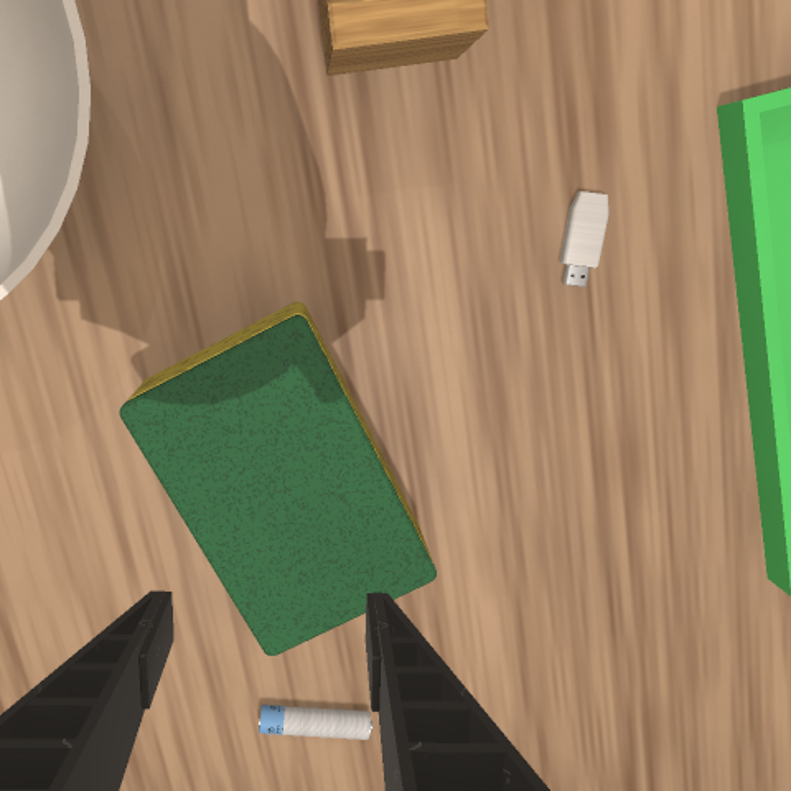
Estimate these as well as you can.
The gripper is lined up with the plug once it moves 0.098 meters to the right and 0.065 meters up.
Measured sideways from the fingers, the position of the battery is 0.006 meters to the right.
The arm's lateral step to align the jaws with the spot at pixel x=582, y=106 is 0.096 meters to the right.
The separation between the fingertips and the sponge seen at x=279, y=480 measures 0.094 meters.
